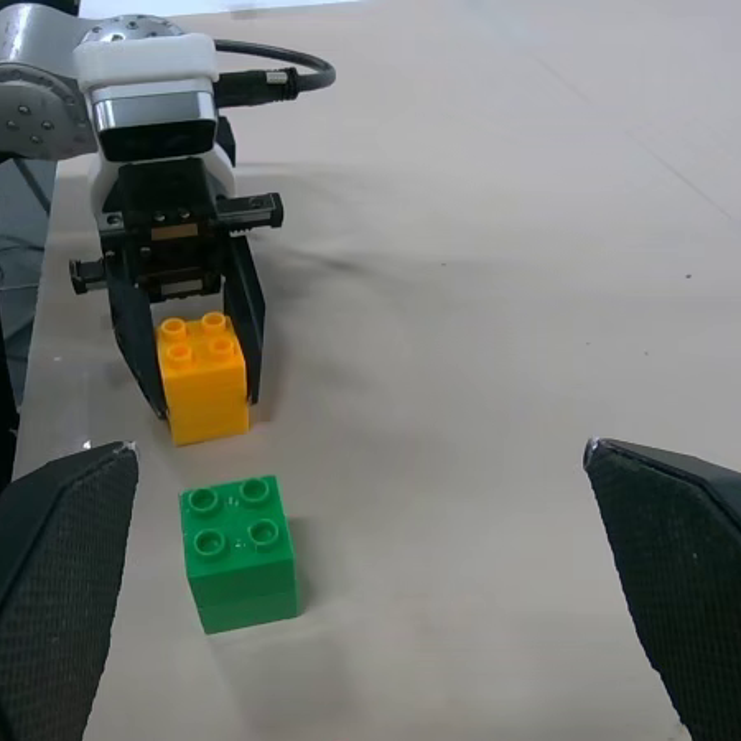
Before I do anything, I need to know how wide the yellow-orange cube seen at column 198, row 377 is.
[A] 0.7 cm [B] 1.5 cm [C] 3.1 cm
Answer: C
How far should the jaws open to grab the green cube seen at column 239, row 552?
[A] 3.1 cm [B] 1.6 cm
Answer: A
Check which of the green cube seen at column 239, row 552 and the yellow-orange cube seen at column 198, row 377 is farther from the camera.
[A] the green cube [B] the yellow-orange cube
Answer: B
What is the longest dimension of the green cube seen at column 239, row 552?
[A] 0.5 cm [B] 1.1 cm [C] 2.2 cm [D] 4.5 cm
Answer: D
